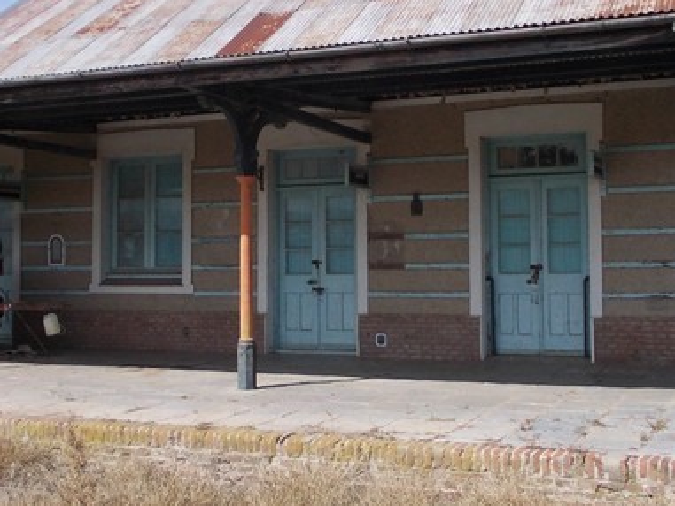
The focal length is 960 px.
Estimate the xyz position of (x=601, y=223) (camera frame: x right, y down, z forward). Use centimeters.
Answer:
(266, -30, 973)

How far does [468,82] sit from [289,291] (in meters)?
3.49

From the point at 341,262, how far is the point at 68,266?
379cm

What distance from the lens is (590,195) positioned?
9835 mm

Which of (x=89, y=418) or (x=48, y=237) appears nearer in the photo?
(x=89, y=418)

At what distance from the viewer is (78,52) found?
10.8m

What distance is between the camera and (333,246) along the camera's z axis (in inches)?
441

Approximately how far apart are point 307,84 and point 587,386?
368 cm

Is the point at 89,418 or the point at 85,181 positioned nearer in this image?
the point at 89,418

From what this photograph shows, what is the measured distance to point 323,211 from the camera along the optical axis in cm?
1124

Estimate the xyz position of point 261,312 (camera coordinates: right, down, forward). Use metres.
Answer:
(-0.90, 0.70, 11.38)

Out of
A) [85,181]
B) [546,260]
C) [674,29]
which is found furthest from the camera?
[85,181]

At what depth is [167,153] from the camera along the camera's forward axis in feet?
39.3

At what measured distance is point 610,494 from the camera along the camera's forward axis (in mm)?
5517

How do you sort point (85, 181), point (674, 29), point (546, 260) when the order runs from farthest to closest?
point (85, 181) > point (546, 260) > point (674, 29)

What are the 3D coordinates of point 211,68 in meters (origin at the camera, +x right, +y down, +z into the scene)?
(-1.06, -1.56, 8.05)

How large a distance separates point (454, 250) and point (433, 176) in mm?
848

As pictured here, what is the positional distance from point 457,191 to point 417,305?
4.32 ft

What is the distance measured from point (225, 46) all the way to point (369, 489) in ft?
16.6

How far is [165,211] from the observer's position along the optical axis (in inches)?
479

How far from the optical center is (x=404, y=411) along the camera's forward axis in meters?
7.36

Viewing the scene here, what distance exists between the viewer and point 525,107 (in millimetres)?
10062

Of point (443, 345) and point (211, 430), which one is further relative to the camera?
point (443, 345)
